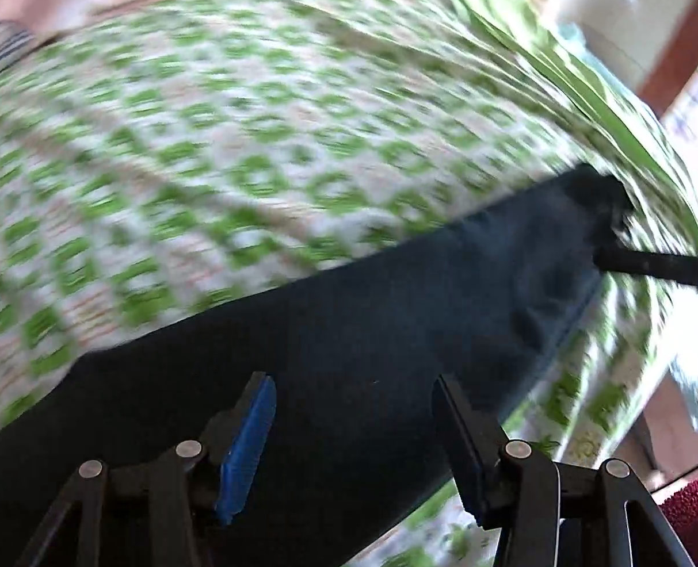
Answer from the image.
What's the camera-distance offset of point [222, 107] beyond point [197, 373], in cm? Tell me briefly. Close to 12.0 centimeters.
